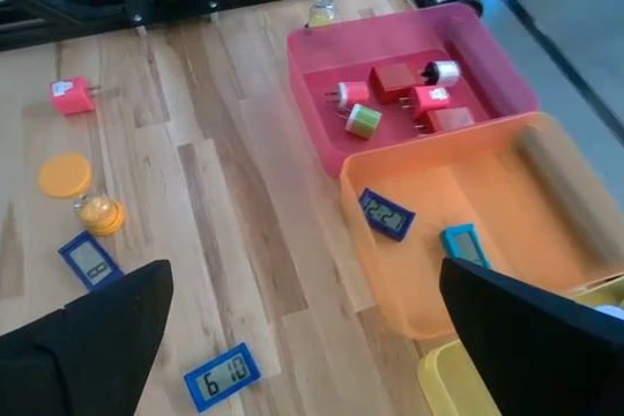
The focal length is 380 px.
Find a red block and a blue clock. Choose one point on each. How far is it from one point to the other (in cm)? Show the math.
Red block: pixel (72, 102), depth ≈ 45.0 cm
Blue clock: pixel (229, 373), depth ≈ 34.1 cm
Offset in the image plane ≈ 34.6 cm
Depth offset = 45.0 − 34.1 = 10.9 cm
Total distance = √(offset in the image plane² + depth offset²) = √(34.6² + 10.9²) = 36.3 cm
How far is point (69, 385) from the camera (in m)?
0.06
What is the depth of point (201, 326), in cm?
36.8
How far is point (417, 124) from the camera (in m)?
0.48
